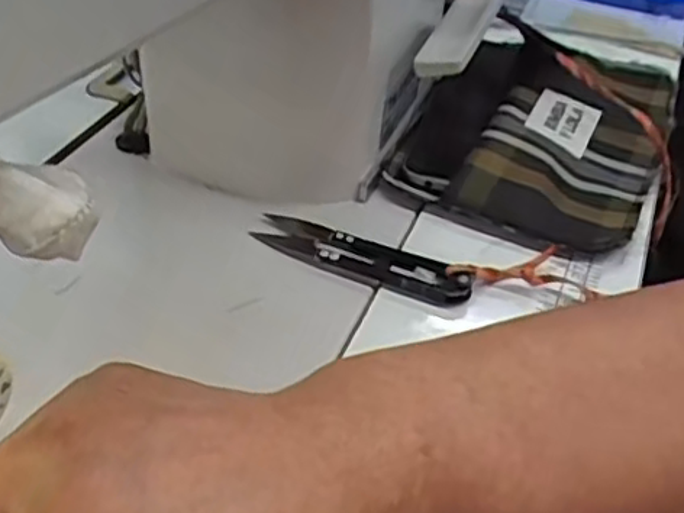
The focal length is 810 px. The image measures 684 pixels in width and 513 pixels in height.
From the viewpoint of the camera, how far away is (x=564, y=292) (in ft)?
1.167

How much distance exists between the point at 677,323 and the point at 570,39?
13.20 inches

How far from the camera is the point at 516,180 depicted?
0.400 metres

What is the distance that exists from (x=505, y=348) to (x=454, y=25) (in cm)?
21.2

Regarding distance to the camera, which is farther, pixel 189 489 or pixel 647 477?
pixel 647 477

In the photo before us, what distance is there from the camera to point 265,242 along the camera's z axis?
376mm

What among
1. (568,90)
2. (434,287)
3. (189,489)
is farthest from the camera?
(568,90)

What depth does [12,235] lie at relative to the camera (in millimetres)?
166

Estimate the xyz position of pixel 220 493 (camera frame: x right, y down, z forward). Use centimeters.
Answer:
(-3.2, 6.2, 21.4)

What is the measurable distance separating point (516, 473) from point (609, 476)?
1.18 inches

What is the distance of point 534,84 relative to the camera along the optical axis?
463mm

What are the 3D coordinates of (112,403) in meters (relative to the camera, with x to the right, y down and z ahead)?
(-0.064, 0.041, 0.227)

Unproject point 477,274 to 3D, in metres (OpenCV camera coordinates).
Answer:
(0.059, 0.008, 0.353)

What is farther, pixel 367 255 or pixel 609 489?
pixel 367 255

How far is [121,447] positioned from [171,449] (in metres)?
0.014

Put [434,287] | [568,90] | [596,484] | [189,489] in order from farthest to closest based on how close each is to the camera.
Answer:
[568,90] → [434,287] → [596,484] → [189,489]

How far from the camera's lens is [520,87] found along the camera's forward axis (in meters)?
0.458

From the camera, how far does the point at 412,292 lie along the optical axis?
348mm

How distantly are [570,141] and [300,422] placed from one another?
0.267m

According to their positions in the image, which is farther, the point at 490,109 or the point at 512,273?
the point at 490,109

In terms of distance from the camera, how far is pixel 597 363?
0.851 feet

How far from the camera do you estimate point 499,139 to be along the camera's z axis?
421 millimetres

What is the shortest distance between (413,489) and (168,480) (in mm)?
67
